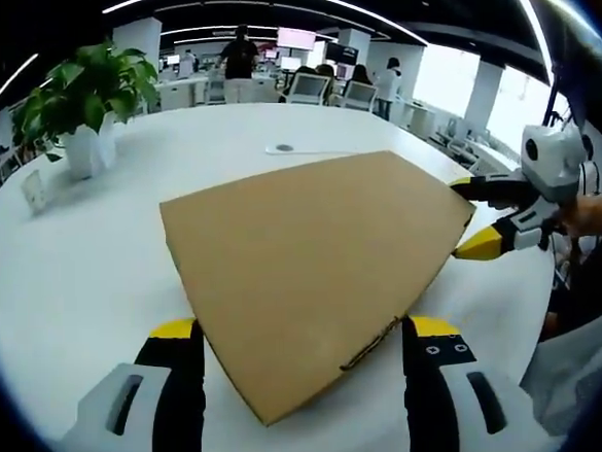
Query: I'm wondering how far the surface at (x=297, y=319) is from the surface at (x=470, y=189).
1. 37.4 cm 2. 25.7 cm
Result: 2. 25.7 cm
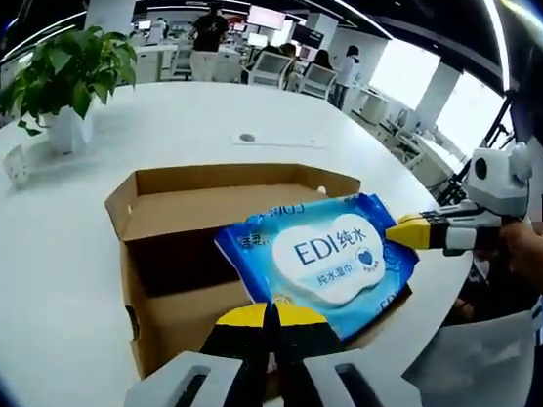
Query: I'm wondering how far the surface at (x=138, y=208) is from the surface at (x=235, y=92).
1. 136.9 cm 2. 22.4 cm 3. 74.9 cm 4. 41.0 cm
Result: 3. 74.9 cm
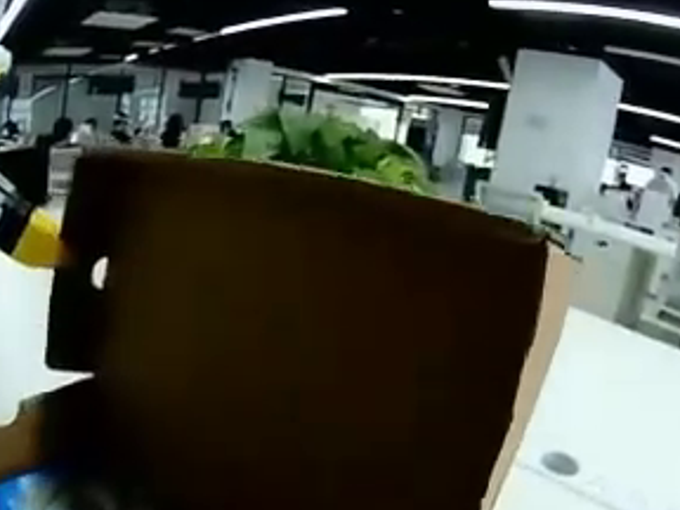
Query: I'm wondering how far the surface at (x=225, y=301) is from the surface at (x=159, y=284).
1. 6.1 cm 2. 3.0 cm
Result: 1. 6.1 cm
